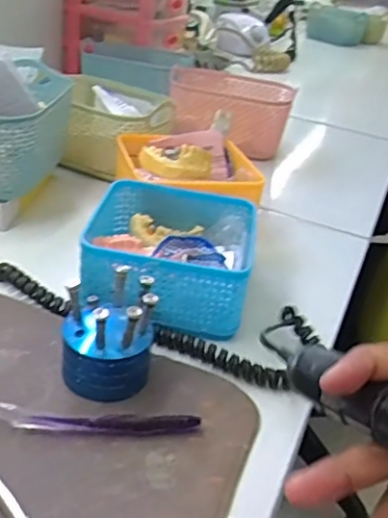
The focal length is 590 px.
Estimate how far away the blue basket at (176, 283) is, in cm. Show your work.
Endpoints: (80, 236), (250, 274)
Actual span: about 14.5 cm
Apparent span = sqrt((250 - 80)^2 + (274 - 236)^2) = 174 px
Depth = focal length * actual span / apparent span = 590 * 14.5 / 174 = 49.2 cm
